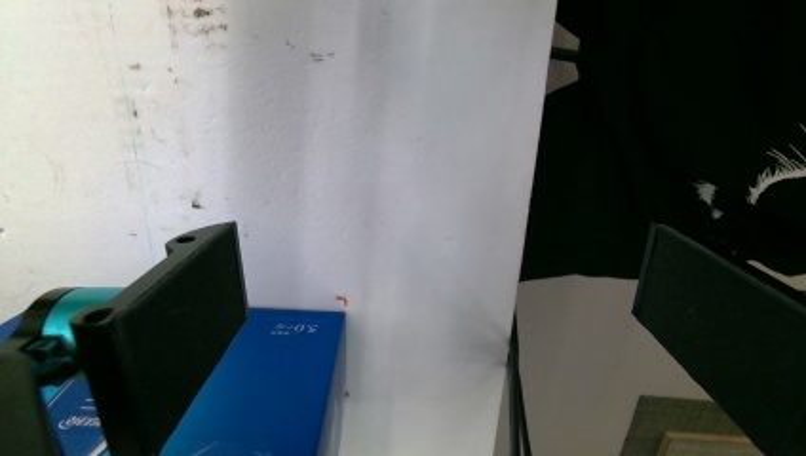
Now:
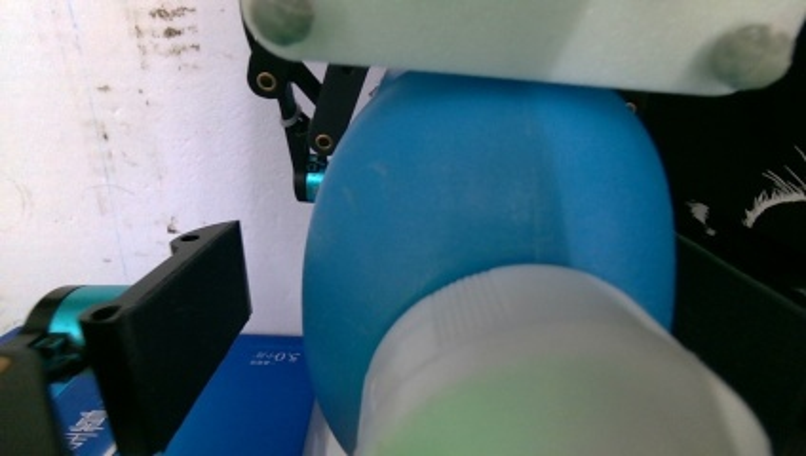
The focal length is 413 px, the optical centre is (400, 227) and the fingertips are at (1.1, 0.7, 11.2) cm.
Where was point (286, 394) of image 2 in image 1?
[306, 361]
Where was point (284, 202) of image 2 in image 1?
[304, 178]
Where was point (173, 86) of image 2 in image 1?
[201, 65]
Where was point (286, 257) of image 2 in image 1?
[305, 232]
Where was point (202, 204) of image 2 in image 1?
[226, 179]
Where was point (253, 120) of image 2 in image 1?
[277, 99]
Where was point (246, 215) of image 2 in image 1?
[268, 191]
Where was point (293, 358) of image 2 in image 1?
[312, 329]
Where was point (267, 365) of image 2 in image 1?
[287, 335]
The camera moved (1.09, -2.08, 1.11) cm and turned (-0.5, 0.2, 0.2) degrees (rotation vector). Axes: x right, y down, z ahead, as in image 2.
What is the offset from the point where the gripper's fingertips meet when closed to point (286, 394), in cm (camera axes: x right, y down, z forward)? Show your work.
Match in image 1: (306, 361)
Lens distortion: small
Corrected for the turn = (306, 361) rotated by (0.5, -0.2, -0.2) degrees = (305, 357)
Shift in y = 357 - 394 = -37 px
Pixels from centre = 357 - 227 = 130 px
Depth = (focal length * move down - pixels from centre * move ahead) / shift = (413 * (-2.08) - 130 * 1.11) / (-37) = (-859.04 - 144.3) / (-37) = -1003.34 / (-37) = 27.1 cm
Right of the camera: about -7.6 cm
Down from the camera: about 11.0 cm
From the fingertips = (right, down, depth) - fingertips = (-7.6, 11.0, 27.1) - (1.1, 0.7, 11.2) = (-8.7, 10.3, 15.9) cm
Is that point where the fingertips would close? no
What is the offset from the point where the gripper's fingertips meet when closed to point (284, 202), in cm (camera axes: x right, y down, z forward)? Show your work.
Match in image 1: (304, 178)
Lens distortion: small
Corrected for the turn = (304, 178) rotated by (0.5, -0.2, -0.2) degrees = (302, 175)
Shift in y = 175 - 202 = -27 px
Pixels from centre = 175 - 227 = -52 px
Depth = (focal length * move down - pixels from centre * move ahead) / shift = (413 * (-2.08) - (-52) * 1.11) / (-27) = (-859.04 - (-57.72)) / (-27) = -801.32 / (-27) = 29.7 cm
Right of the camera = (x - centre x) * depth / focal length = (284 - 400) * 29.7 / 413 = -8.3 cm
Down from the camera = (y - centre y) * depth / focal length = (202 - 227) * 29.7 / 413 = -1.8 cm
From the fingertips = (right, down, depth) - fingertips = (-8.3, -1.8, 29.7) - (1.1, 0.7, 11.2) = (-9.4, -2.5, 18.5) cm
Is that point where the fingertips would close? no
